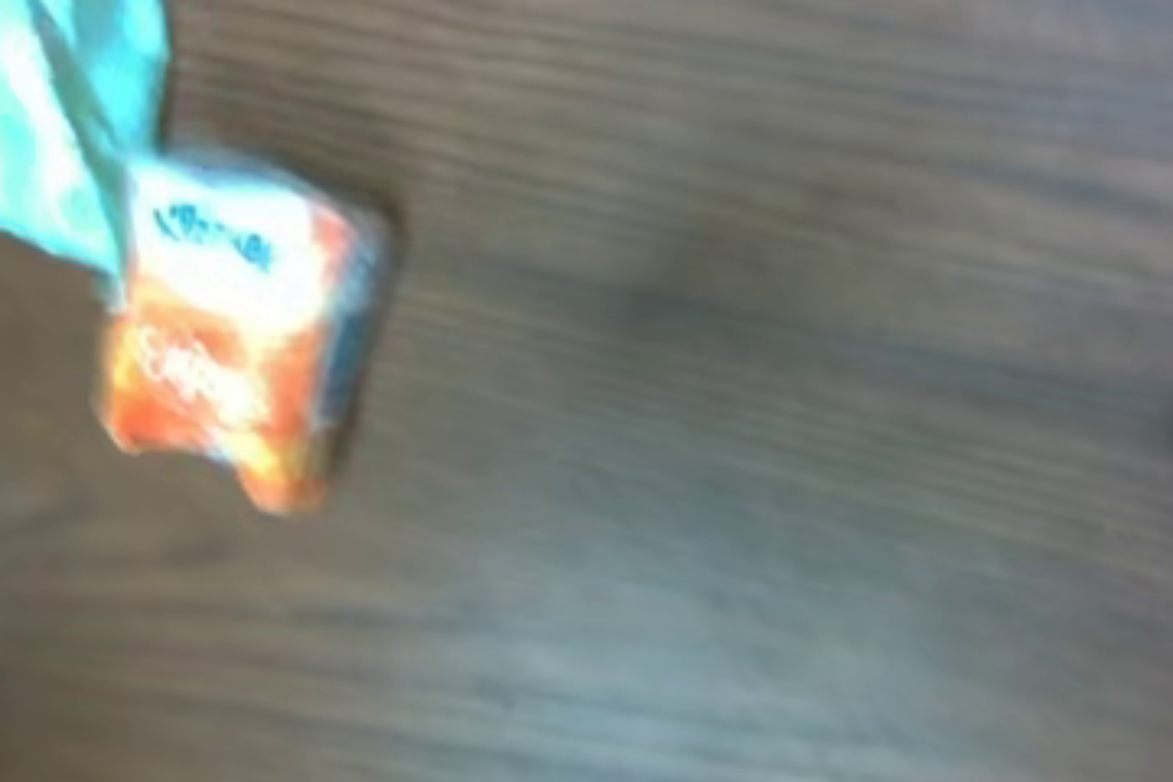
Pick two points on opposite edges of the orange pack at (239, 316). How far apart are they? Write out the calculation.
Real size: about 6.4 cm
Opposite edges: (219, 458), (262, 168)
Size in pixels = sqrt((262 - 219)^2 + (458 - 168)^2) = 293 px
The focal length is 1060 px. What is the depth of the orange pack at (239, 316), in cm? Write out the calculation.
Depth = focal length * real size / size in pixels = 1060 * 6.4 / 293 = 23.2 cm
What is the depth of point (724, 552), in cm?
24.4
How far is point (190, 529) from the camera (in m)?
0.296
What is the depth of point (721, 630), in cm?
25.3
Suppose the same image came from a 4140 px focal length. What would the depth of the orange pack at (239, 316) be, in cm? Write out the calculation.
Depth = focal length * real size / size in pixels = 4140 * 6.4 / 293 = 90.4 cm
